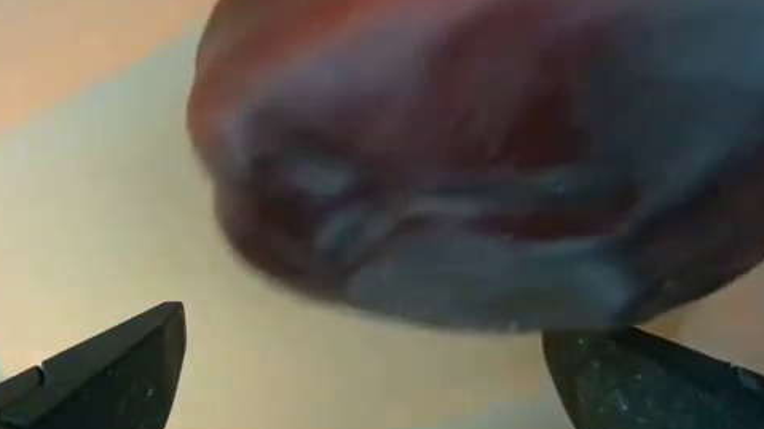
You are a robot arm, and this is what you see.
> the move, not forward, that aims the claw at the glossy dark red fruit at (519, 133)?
Right by 1.6 centimeters, up by 4.5 centimeters
